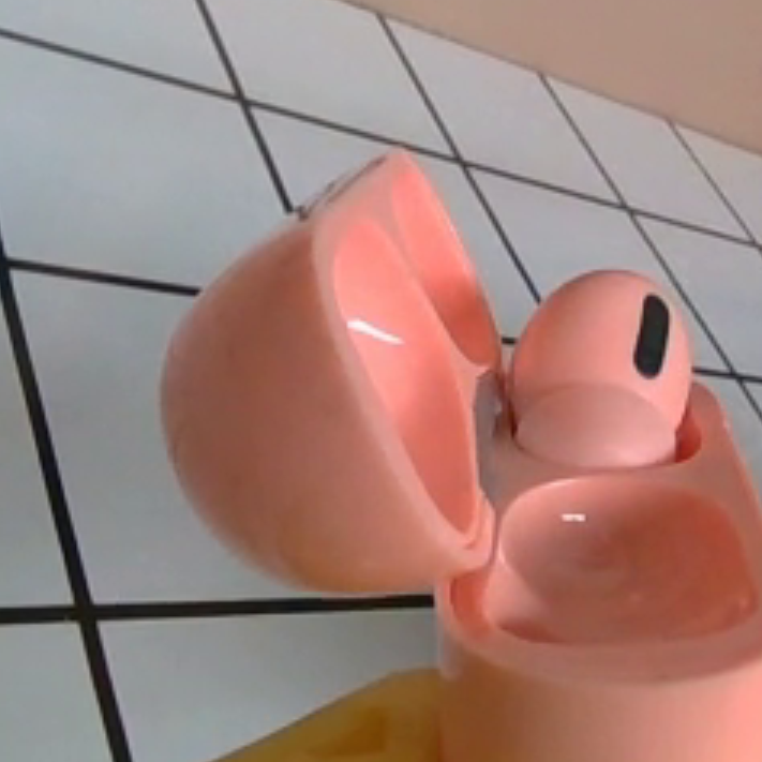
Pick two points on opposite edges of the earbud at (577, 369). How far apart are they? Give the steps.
True size: about 1.4 cm
Edge pixels: (512, 369), (689, 369)
Apparent size = 689 - 512 = 177 px
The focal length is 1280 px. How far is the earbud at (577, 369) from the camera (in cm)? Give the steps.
Depth = focal length * true size / apparent size = 1280 * 1.4 / 177 = 10.1 cm
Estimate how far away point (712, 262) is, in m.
0.59
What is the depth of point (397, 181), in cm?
9.5
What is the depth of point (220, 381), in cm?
6.8
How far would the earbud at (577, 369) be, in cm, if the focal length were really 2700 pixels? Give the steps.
Depth = focal length * true size / apparent size = 2700 * 1.4 / 177 = 21.4 cm
